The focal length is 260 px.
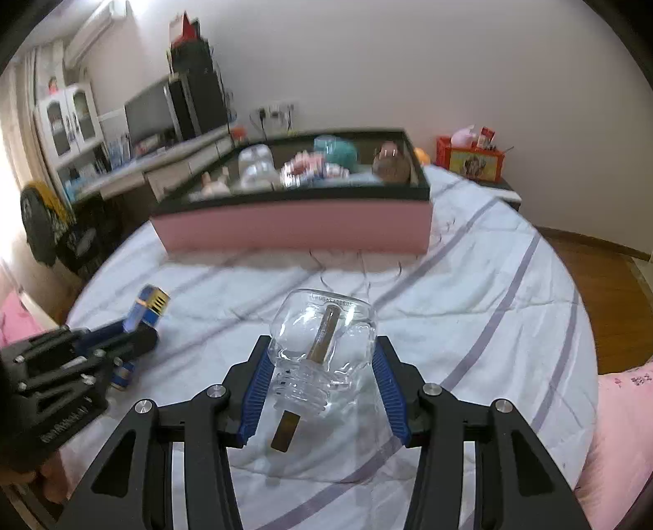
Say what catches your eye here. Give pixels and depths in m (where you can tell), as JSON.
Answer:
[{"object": "red container", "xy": [471, 159], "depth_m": 0.998}, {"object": "clear skull-shaped glass bottle", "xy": [322, 339]}]

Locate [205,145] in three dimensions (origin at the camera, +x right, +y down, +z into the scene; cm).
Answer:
(-58.0, -58.7, 104.3)

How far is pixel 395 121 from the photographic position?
1.158 m

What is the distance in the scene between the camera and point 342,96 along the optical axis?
1122 millimetres

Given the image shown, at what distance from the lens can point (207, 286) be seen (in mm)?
199

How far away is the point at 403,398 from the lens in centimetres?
7.0

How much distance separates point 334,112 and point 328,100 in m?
0.076

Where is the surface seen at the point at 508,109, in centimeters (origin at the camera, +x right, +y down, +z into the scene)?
(98.6, -86.1, 92.0)

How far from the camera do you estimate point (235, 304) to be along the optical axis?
0.179 metres

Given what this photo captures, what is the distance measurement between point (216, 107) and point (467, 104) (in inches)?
52.47

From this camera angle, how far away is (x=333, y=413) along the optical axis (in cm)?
11.2

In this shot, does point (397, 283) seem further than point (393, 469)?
Yes

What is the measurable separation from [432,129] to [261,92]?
3.112 ft

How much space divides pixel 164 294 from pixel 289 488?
151mm

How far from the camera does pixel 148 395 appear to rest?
121mm

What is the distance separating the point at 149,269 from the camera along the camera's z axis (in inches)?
9.19

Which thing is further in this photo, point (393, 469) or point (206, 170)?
point (206, 170)

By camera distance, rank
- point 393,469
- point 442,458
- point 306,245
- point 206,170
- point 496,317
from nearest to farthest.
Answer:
1. point 442,458
2. point 393,469
3. point 496,317
4. point 306,245
5. point 206,170
